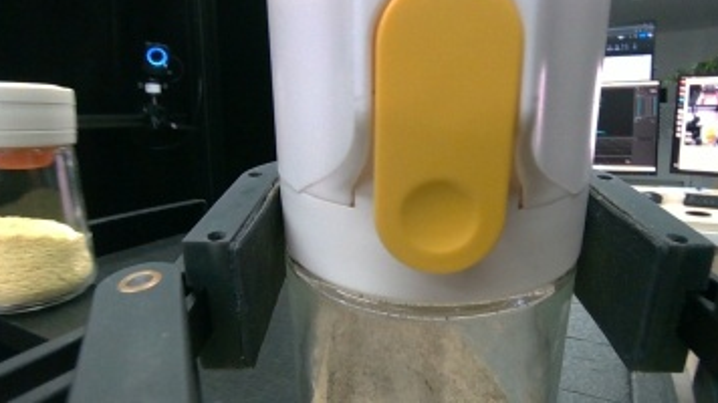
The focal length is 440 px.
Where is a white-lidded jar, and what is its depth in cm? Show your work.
Pixel: (29, 250)
Edges: (21, 83), (30, 309)
Span in pixels = √((30 - 21)² + (309 - 83)²) = 226 px
Real span ≈ 12.0 cm
Distance from the camera = focal length × real span / span in pixels = 440 × 12.0 / 226 = 23.4 cm
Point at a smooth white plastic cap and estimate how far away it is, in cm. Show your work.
Pixel: (13, 115)
Edges: (16, 83), (16, 146)
Span in pixels = 146 - 83 = 63 px
Real span ≈ 3.2 cm
Distance from the camera = focal length × real span / span in pixels = 440 × 3.2 / 63 = 22.3 cm
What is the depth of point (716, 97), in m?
1.534
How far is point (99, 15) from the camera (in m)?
1.117
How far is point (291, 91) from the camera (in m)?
0.068
